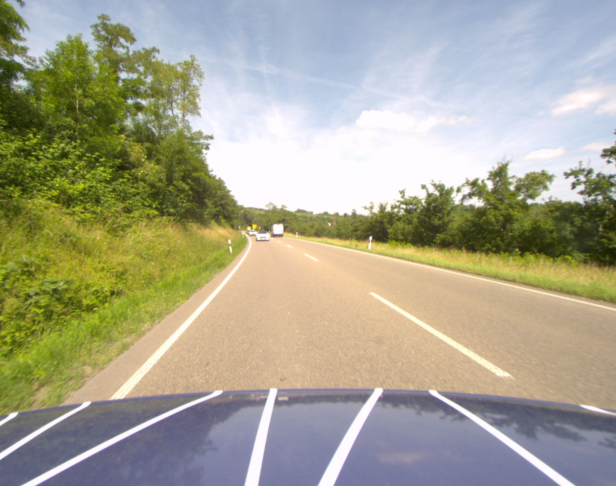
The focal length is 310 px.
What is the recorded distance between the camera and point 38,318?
15.3 feet

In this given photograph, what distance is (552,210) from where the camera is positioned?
2533 centimetres

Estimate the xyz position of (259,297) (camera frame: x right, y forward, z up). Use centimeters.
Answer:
(-126, 773, -136)

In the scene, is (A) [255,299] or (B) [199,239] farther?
(B) [199,239]

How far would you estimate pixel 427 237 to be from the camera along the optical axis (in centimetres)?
3955

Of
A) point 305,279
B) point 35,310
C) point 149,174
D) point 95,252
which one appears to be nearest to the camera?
point 35,310

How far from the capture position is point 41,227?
245 inches

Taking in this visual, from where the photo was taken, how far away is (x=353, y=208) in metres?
67.5

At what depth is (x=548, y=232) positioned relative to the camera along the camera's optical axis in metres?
26.7

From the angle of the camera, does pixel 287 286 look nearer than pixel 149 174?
Yes

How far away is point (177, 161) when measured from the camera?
1806 cm

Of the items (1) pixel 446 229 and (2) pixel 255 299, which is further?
(1) pixel 446 229

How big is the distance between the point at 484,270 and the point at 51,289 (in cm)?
1327

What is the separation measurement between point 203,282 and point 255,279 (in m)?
1.73

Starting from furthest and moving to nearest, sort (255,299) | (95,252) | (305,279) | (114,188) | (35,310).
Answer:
(114,188) → (305,279) → (95,252) → (255,299) → (35,310)

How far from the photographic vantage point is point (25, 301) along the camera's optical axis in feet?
15.7

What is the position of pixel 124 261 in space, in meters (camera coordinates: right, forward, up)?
(-5.37, 8.50, -0.53)

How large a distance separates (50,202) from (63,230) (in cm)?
165

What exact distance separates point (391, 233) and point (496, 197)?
55.0ft

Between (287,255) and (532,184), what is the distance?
909 inches

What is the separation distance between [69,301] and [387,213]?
153ft

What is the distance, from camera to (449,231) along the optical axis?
3766 centimetres

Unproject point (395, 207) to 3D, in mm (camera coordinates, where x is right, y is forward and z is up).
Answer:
(12380, 47139, 5249)
